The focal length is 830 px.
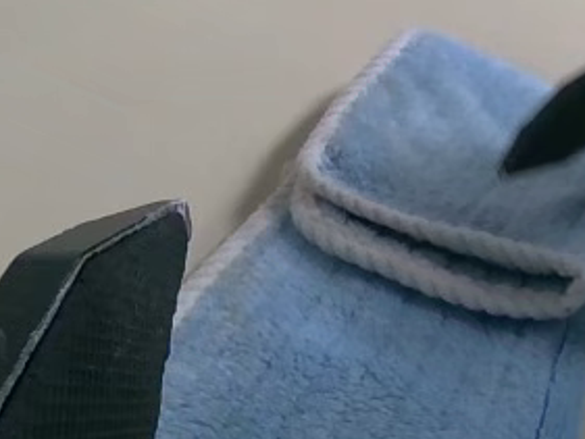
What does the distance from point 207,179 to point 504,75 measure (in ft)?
0.488

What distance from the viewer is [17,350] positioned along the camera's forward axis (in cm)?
6.8

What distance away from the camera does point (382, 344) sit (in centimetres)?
23.2

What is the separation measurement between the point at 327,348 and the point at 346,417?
0.023 m

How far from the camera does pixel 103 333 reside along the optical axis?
0.263 feet

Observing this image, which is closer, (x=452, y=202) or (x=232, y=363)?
(x=232, y=363)

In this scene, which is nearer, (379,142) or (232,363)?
(232,363)

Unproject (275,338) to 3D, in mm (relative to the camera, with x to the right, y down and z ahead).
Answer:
(-4, 32, 228)

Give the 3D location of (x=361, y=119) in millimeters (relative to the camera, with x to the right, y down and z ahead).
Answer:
(27, -39, 320)

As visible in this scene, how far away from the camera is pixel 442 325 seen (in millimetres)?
242

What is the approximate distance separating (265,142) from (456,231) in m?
0.102

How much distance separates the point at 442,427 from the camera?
0.690 feet

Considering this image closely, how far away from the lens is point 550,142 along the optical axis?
11.39 inches

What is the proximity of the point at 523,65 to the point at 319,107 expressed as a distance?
137 mm

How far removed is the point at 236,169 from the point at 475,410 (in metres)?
0.136

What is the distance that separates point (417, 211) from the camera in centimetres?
28.0

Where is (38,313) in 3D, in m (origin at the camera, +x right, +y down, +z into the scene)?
(-0.021, 0.008, 0.072)

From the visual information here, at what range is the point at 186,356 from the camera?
0.730 ft

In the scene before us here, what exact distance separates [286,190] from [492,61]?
5.30 inches

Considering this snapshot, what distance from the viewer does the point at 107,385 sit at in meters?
0.080
